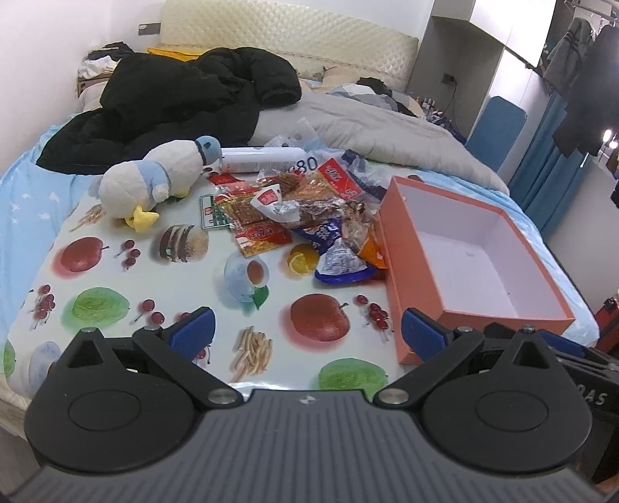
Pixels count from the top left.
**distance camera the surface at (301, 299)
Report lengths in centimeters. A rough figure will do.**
Estimated at 41 cm.

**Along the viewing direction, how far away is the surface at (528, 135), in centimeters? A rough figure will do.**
About 176 cm from the camera.

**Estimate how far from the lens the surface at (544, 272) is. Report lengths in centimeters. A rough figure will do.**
Approximately 41 cm.

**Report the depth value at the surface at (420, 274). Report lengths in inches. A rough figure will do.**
The camera is 14 in from the surface at (420, 274).

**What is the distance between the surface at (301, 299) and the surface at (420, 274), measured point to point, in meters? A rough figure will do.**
Looks like 0.17 m.

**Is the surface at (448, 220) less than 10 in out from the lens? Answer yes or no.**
No.

